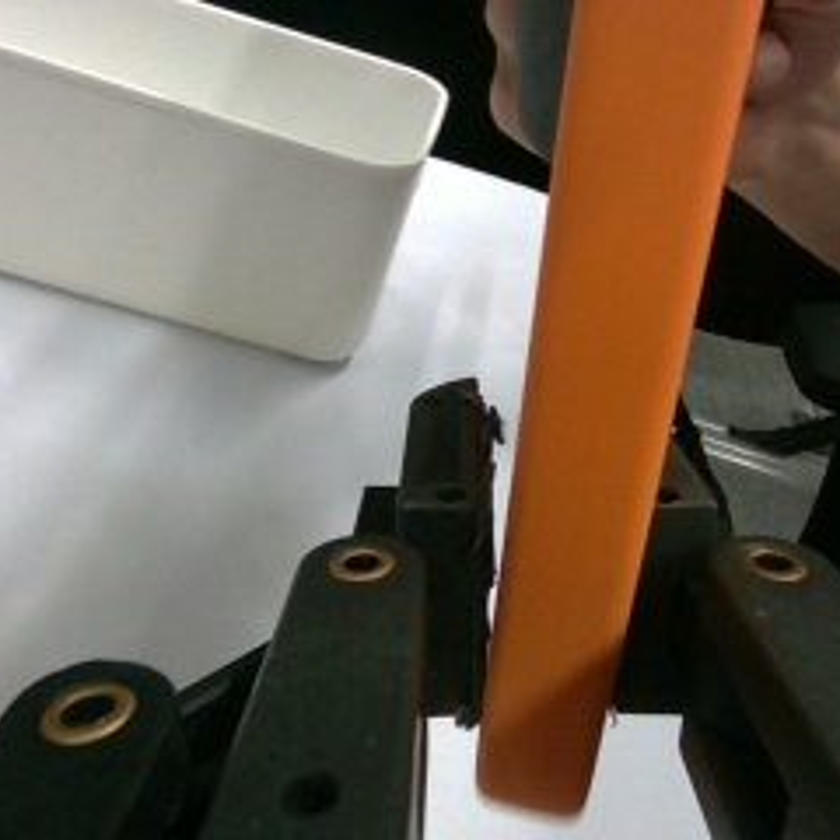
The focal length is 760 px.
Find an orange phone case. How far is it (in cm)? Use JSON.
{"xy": [659, 50], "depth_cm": 5.5}
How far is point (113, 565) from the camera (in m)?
0.23
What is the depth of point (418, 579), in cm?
7.4
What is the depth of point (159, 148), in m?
0.25
